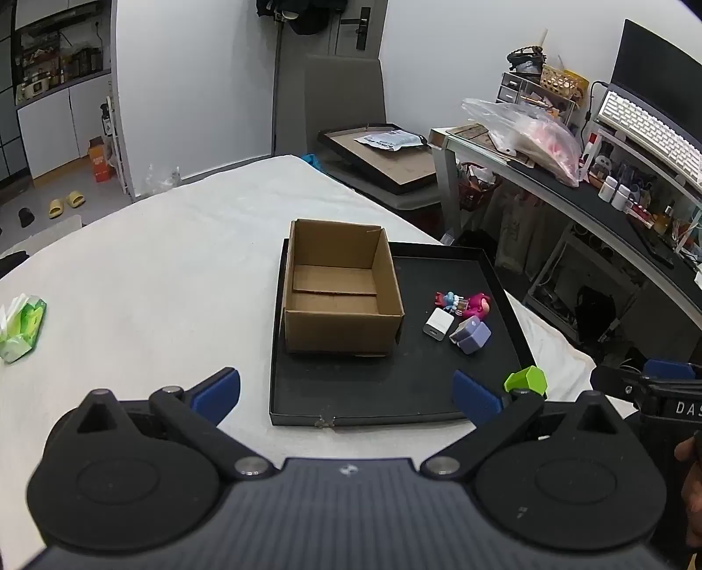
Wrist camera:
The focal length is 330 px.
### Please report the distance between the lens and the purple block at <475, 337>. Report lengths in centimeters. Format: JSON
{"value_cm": 48.6}

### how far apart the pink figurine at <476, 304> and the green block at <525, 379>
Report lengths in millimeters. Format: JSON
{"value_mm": 175}

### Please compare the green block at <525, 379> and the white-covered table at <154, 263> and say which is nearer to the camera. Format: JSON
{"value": "green block"}

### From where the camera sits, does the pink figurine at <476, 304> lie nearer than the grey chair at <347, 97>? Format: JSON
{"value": true}

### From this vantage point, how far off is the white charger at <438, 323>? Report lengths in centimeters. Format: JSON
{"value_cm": 52.3}

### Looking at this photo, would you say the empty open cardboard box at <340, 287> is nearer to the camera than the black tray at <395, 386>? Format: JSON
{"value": false}

